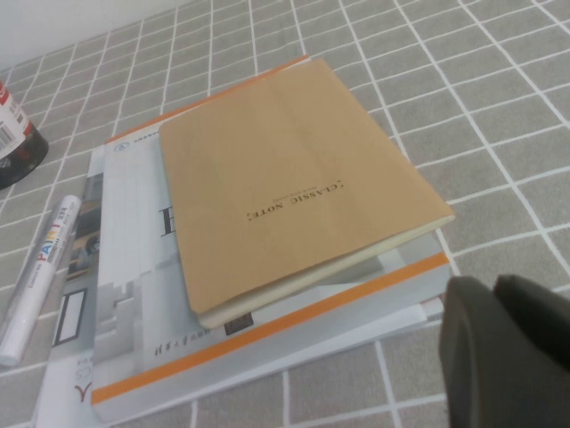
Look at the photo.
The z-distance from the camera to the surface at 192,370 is 11 inches.
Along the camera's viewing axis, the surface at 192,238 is 13 inches out.
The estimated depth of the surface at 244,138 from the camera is 16 inches.
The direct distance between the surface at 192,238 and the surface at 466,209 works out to 6 inches.
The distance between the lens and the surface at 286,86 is 17 inches.
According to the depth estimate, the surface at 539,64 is 15 inches from the camera.
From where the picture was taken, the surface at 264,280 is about 11 inches away.
